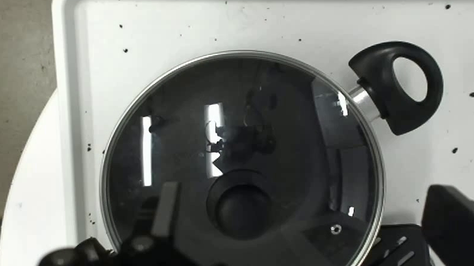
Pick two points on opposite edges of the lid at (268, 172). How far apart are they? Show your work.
True size: about 24.1 cm
Endpoints: (118, 126), (378, 206)
Size in pixels = sqrt((378 - 118)^2 + (206 - 126)^2) = 272 px
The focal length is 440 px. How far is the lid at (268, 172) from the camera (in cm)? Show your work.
Depth = focal length * true size / size in pixels = 440 * 24.1 / 272 = 39.0 cm
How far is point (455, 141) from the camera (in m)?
0.493
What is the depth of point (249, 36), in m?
0.468
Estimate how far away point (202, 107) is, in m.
0.388
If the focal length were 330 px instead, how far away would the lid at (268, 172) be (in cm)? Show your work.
Depth = focal length * true size / size in pixels = 330 * 24.1 / 272 = 29.2 cm
